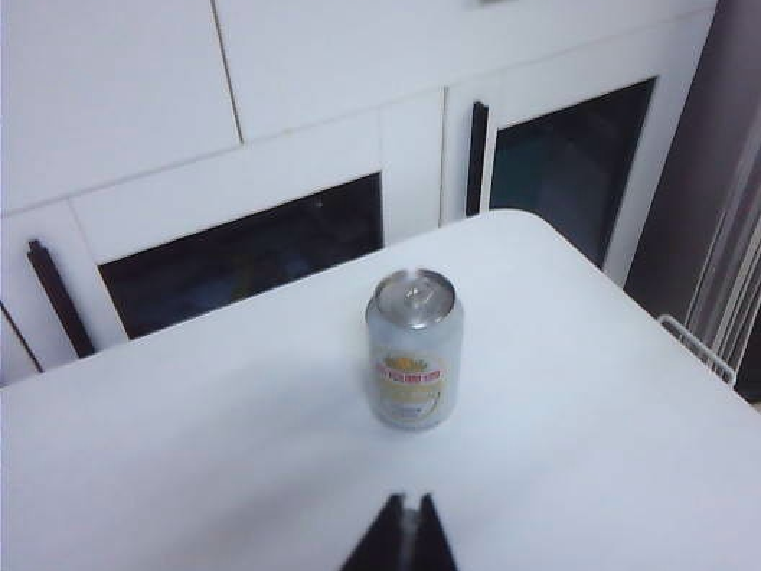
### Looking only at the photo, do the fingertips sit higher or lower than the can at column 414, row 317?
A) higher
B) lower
B

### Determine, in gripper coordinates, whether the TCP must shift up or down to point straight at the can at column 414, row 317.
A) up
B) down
B

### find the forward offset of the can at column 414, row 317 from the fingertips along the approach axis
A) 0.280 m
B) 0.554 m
A

